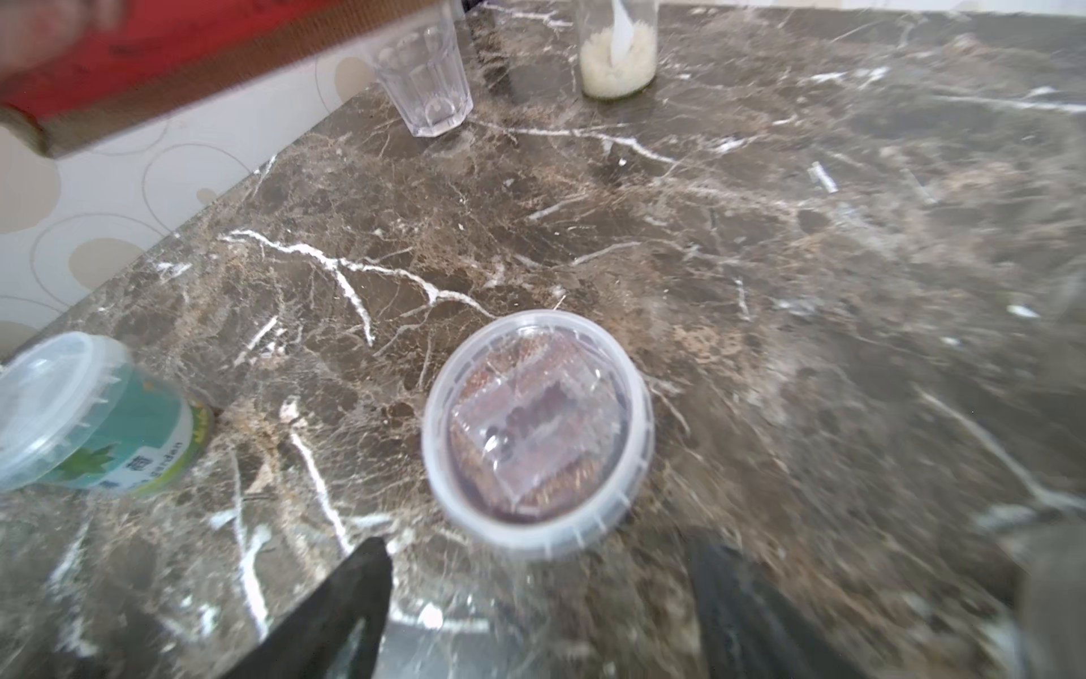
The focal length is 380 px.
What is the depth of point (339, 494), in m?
0.184
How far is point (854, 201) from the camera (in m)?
0.203
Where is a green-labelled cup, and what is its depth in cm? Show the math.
Position in the image: (100, 417)
Opposite edges: (105, 336), (105, 489)
Size in pixels = 489 - 336 = 153 px
Real size: about 7.1 cm
Depth = focal length * real size / size in pixels = 380 * 7.1 / 153 = 17.6 cm
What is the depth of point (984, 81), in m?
0.227
